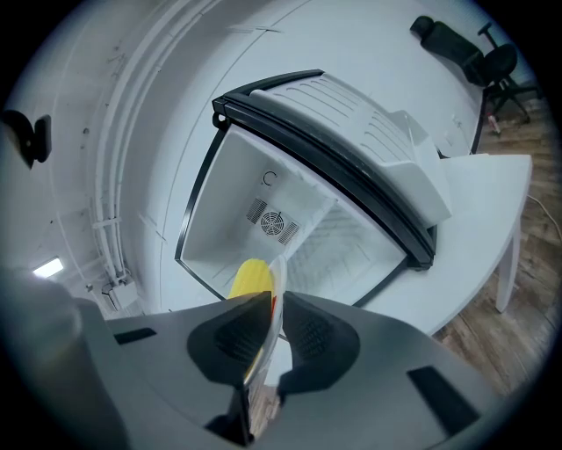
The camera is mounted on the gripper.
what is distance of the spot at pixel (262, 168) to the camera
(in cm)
I'd estimate 40.7 cm.

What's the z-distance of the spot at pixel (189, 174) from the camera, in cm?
Depth: 102.6 cm.

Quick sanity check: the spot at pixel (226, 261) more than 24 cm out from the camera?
Yes.

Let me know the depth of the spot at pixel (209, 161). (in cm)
Estimated at 23.2 cm.

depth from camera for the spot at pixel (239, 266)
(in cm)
Roughly 44.4 cm.

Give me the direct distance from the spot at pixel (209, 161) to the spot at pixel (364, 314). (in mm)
Straight line: 309 mm.

